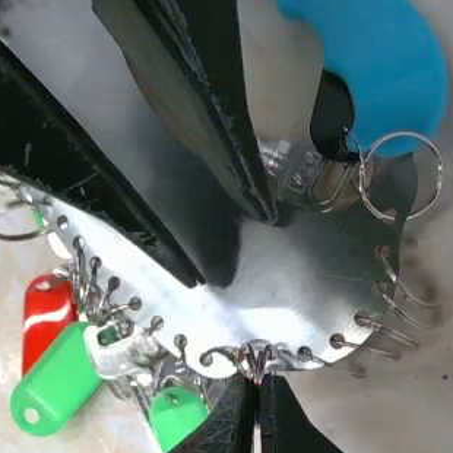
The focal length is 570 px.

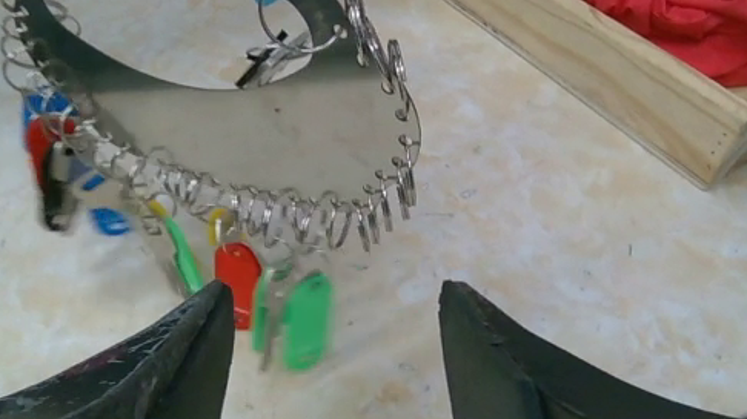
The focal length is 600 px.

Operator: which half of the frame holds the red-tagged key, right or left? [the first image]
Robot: left
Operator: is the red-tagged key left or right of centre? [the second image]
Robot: left
